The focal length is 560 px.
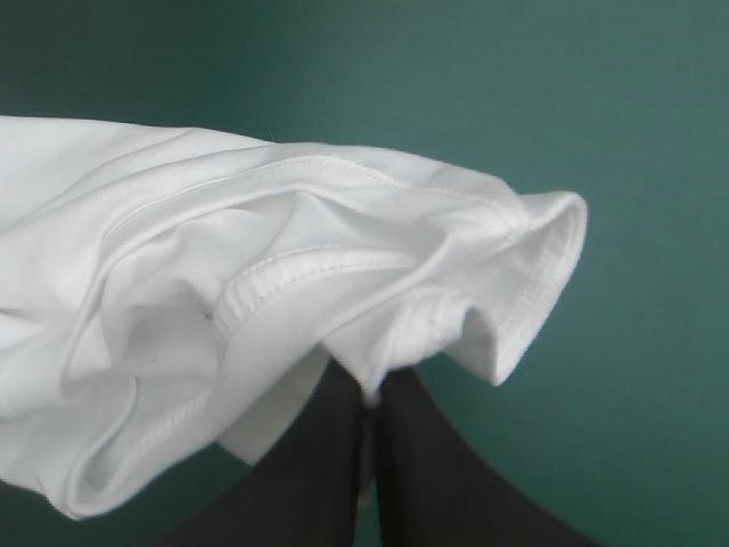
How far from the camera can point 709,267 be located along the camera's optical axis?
0.259 metres

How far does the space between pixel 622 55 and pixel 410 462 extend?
232mm

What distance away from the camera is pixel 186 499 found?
286 millimetres

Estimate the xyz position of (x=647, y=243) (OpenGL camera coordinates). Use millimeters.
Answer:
(130, 2, -260)

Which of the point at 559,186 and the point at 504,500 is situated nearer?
the point at 504,500

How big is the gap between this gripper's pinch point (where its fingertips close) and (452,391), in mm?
163

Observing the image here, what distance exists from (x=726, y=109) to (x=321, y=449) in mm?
252

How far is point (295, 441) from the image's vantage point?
0.084 m

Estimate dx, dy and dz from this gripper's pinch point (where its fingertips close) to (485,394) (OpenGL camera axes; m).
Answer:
(0.058, -0.040, -0.152)

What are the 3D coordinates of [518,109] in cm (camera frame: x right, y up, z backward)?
(7.1, 6.3, -25.8)

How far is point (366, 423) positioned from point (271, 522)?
0.152 ft

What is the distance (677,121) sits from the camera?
0.252m

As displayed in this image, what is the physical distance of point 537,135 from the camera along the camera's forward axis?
0.259 metres

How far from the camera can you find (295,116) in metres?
0.268

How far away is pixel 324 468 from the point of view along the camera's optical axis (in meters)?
0.076

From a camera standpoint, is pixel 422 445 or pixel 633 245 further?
pixel 633 245

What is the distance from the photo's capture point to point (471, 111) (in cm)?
26.0

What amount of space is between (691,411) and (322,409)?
241mm

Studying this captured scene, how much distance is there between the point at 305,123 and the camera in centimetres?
26.8

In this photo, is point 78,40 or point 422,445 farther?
point 78,40

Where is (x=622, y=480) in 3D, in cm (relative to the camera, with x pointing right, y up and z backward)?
(12.4, -11.2, -27.1)

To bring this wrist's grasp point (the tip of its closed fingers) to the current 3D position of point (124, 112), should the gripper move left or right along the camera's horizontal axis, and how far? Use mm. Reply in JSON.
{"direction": "left", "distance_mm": 117}

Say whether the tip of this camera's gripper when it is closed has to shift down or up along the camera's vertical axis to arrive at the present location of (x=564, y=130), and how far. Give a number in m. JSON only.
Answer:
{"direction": "up", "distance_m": 0.085}

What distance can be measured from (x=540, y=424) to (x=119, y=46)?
272mm

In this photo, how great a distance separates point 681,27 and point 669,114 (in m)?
0.037
